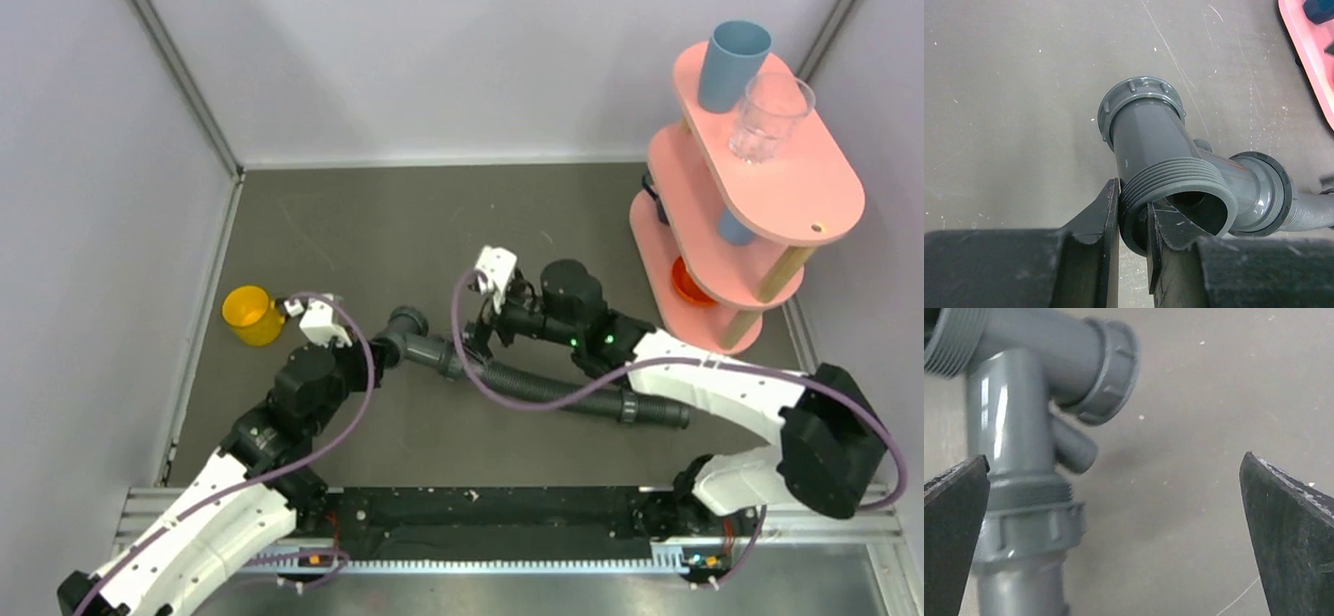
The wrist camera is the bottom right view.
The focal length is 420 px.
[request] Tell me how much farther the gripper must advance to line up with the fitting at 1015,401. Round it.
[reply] about 5 centimeters
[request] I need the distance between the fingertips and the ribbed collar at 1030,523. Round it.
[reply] about 6 centimeters
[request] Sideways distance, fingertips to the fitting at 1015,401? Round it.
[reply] 5 centimeters to the left
